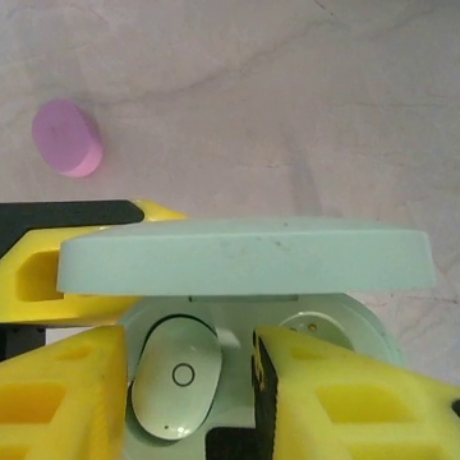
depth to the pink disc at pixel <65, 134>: 0.351 meters.
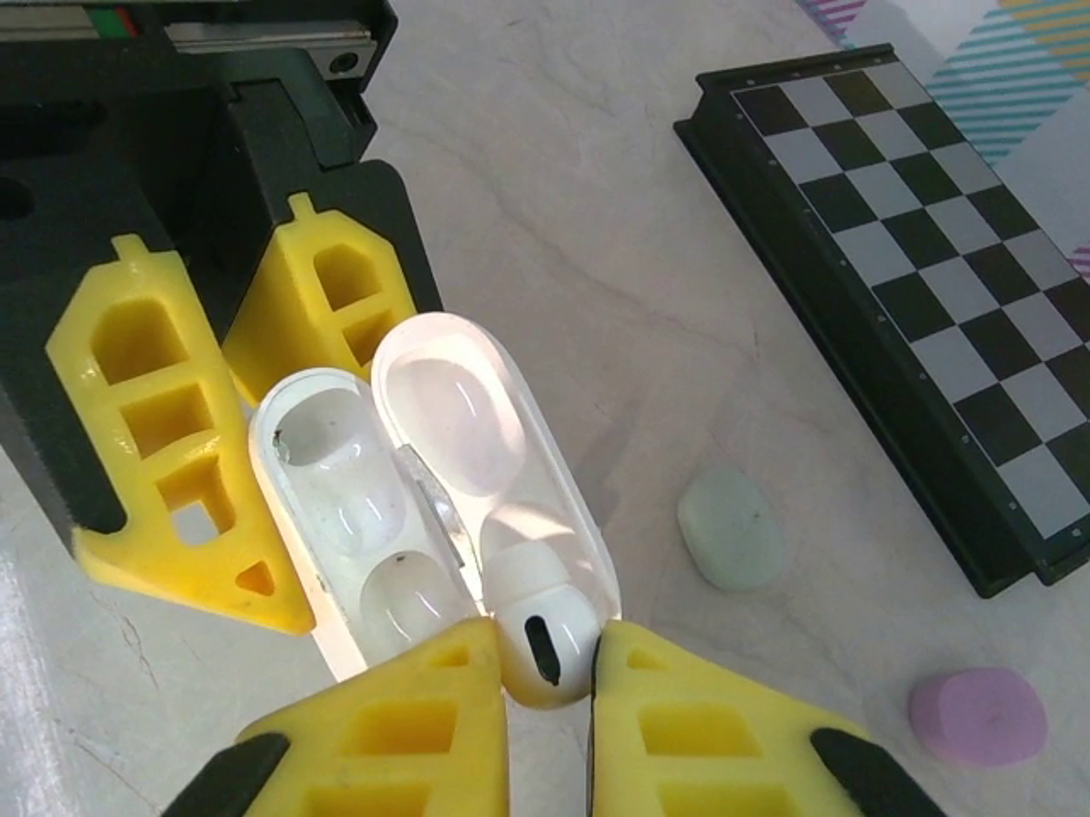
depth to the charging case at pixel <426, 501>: 0.106 meters.
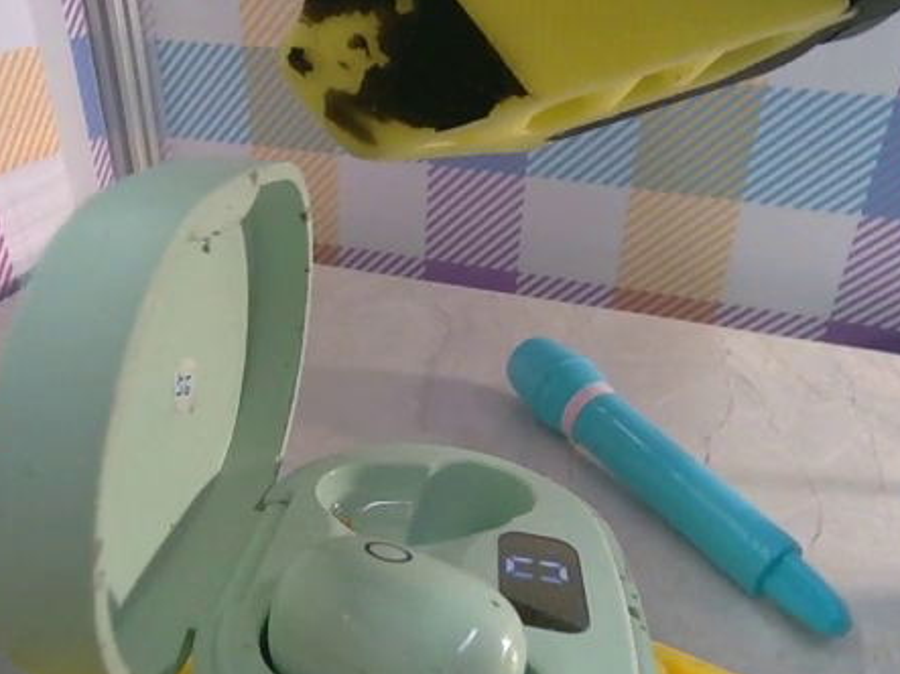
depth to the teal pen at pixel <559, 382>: 0.460 meters.
